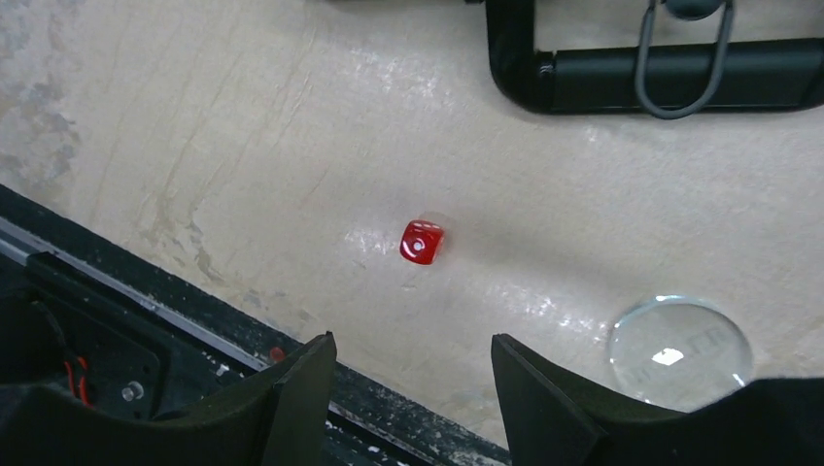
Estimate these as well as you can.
Question: how far from the red die are the gripper tips right now
Reply in plain English.
Answer: My estimate: 0.067 m.

